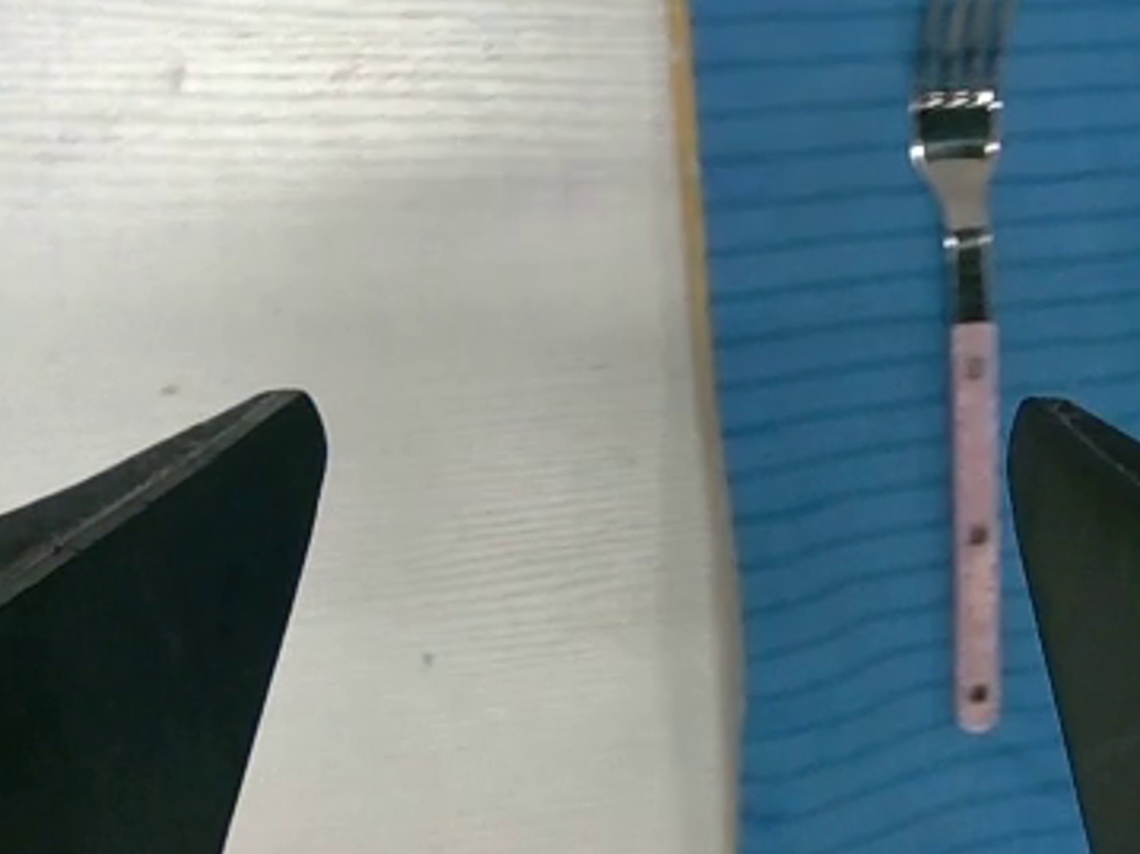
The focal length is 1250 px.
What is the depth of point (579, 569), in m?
0.319
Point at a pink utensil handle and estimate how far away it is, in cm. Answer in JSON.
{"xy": [973, 341], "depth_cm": 32.9}
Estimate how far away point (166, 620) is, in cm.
10.8
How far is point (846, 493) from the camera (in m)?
0.327
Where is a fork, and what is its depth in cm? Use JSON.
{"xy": [954, 109], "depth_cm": 32.6}
